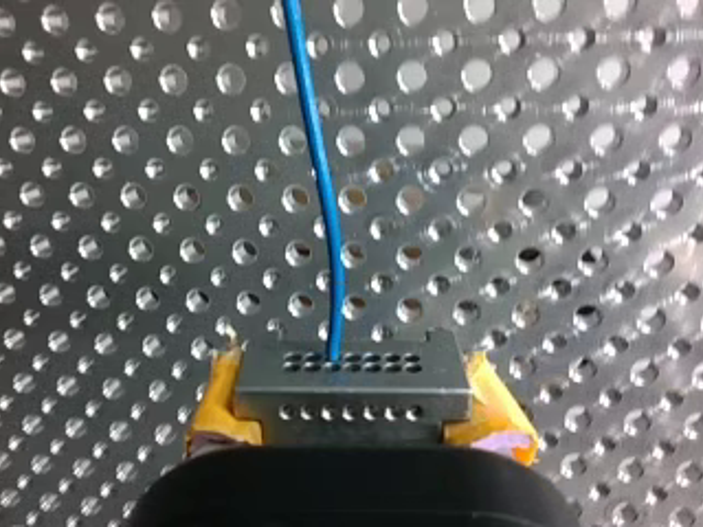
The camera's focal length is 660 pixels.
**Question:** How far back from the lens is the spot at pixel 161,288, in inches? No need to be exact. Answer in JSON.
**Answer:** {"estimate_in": 10}

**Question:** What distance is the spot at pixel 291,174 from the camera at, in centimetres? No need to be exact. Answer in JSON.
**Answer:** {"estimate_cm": 23}

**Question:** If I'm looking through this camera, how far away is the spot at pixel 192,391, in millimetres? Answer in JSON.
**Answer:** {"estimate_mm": 262}

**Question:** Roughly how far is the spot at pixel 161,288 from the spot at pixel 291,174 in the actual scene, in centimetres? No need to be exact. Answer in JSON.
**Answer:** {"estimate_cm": 7}

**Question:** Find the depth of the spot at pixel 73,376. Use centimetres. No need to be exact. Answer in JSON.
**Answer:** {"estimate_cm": 27}

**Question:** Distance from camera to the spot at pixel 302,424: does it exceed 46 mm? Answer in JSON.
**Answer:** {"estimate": true}

